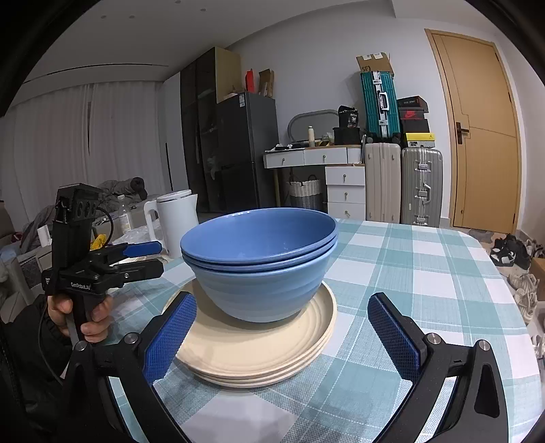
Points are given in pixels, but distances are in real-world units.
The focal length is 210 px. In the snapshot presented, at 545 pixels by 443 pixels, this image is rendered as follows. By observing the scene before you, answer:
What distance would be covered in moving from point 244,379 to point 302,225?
22.1cm

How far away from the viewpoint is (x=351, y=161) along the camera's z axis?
1.75 m

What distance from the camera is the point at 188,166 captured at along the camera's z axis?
9.587ft

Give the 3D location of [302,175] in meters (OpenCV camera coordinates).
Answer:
(0.237, -0.676, 2.313)

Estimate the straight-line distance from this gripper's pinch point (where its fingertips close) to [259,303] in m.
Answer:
0.07

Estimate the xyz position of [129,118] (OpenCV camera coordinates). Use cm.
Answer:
(-249.6, -189.5, 232.2)

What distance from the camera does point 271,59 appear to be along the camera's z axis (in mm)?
2098

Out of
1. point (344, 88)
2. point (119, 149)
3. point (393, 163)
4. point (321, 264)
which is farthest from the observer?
point (119, 149)

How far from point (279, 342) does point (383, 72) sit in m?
2.13

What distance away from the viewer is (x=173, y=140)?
288.1 cm

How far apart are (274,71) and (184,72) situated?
1.47 m

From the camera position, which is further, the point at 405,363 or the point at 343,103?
the point at 343,103

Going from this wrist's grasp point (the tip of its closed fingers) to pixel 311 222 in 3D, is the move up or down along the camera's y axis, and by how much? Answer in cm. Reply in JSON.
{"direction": "up", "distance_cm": 5.4}

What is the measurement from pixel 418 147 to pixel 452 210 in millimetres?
947

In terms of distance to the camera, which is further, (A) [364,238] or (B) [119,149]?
(B) [119,149]

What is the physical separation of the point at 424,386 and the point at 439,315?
0.27 m

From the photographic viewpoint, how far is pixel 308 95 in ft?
6.95

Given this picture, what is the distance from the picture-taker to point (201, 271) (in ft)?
0.59

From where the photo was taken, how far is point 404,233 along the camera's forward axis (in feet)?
1.57

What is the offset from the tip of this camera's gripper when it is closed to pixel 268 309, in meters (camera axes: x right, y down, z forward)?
(-0.014, 0.037, 0.067)

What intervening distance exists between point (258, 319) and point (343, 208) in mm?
1862

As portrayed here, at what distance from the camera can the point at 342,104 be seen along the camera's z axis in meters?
1.97

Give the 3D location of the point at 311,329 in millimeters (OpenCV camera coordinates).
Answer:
(33, 109, 223)

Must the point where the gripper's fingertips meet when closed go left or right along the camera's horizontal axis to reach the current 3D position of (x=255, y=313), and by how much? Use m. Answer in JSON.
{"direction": "left", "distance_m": 0.027}

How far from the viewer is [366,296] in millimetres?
298

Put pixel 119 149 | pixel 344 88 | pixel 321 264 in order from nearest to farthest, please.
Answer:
1. pixel 321 264
2. pixel 344 88
3. pixel 119 149
